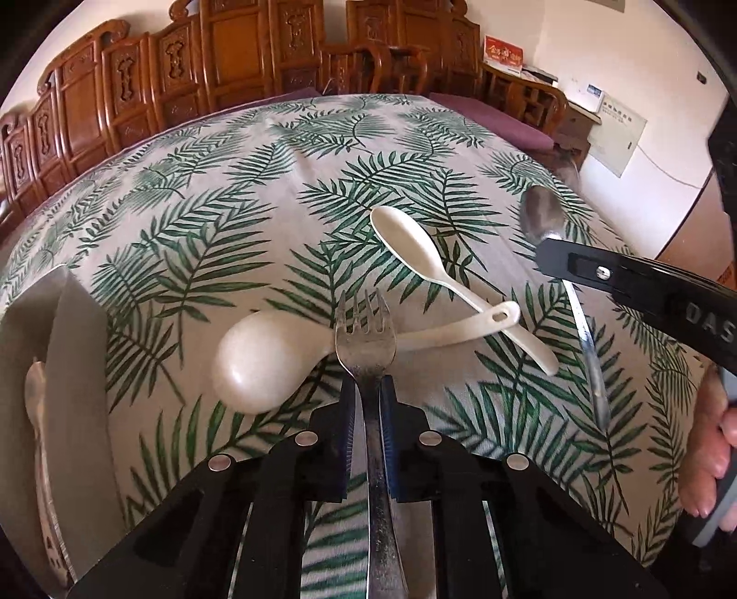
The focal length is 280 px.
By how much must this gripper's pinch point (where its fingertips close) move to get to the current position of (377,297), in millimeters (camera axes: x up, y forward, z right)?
(44, 29, 6)

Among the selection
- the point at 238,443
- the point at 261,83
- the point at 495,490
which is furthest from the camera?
the point at 261,83

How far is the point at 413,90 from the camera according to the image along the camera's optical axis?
580 millimetres

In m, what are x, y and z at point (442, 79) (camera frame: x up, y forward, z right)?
(1.101, 0.960, 0.352)

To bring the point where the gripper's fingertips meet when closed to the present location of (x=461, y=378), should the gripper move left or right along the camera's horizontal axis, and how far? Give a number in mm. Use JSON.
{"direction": "right", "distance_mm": 49}

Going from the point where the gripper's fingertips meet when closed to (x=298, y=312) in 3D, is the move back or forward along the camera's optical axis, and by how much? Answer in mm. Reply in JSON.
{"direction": "forward", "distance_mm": 27}

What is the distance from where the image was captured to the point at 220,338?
14.3cm

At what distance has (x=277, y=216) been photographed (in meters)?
0.204

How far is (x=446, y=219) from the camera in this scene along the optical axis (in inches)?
8.51

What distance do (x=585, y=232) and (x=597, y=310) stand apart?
121 millimetres

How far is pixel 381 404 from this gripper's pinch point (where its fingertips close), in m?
0.030

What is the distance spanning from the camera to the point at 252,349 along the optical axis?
119 millimetres

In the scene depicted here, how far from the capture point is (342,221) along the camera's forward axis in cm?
20.4

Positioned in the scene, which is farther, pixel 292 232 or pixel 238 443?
pixel 292 232

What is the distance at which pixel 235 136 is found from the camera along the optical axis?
0.312m

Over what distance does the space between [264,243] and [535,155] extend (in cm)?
105.7

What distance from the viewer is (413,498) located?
63 mm

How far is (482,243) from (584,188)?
5.591ft

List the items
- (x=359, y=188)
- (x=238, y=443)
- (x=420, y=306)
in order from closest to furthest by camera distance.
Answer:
(x=238, y=443)
(x=420, y=306)
(x=359, y=188)

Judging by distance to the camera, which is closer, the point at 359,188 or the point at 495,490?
the point at 495,490

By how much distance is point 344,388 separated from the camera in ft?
0.351

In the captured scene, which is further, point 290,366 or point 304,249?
point 304,249

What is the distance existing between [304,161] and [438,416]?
267 millimetres

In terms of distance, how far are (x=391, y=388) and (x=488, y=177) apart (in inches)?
10.75

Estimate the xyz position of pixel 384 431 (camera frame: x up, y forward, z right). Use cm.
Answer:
(-3.8, 8.5, 0.5)

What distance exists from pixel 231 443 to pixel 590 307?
262 millimetres

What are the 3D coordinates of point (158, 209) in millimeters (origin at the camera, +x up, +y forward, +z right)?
(104, 212, -210)
